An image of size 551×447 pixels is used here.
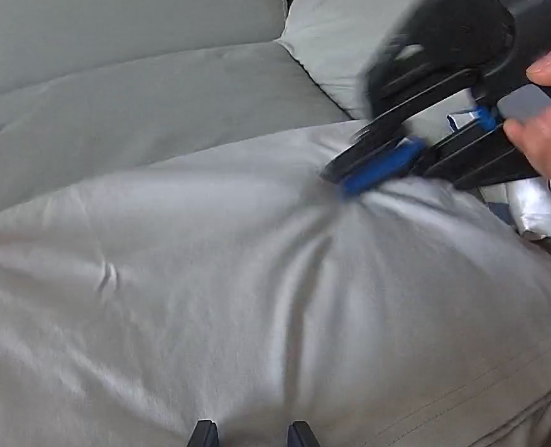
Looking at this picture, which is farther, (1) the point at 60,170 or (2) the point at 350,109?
(2) the point at 350,109

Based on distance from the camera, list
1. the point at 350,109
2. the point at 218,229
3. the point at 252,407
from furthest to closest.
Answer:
the point at 350,109, the point at 218,229, the point at 252,407

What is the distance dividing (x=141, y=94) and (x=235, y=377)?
363 mm

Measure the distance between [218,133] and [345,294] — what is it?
0.222m

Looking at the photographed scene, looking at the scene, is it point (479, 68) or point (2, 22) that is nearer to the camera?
point (479, 68)

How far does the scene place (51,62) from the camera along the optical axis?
1.769 ft

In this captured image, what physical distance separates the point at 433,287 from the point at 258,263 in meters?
0.090

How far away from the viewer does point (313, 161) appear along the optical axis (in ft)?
1.061

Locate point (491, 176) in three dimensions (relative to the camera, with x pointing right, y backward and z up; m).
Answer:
(0.121, -0.249, 0.032)

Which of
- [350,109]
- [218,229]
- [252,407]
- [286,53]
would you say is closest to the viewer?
[252,407]

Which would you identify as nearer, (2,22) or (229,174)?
(229,174)

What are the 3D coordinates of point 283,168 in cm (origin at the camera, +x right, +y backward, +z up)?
(0.5, -31.6, 3.7)

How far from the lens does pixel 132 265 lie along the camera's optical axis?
236 mm

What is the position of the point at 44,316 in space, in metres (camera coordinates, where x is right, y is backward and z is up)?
(-0.111, -0.205, -0.041)

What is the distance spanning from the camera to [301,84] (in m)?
0.499

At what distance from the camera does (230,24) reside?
1.991 ft

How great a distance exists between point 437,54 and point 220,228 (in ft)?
0.484

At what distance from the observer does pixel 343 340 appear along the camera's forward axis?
20.2cm

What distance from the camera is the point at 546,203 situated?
28.5cm

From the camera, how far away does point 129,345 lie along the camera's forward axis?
7.70 inches

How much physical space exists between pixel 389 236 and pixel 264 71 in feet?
1.077

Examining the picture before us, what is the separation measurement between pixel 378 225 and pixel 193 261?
0.106 meters

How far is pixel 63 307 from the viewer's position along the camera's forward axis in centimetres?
21.1
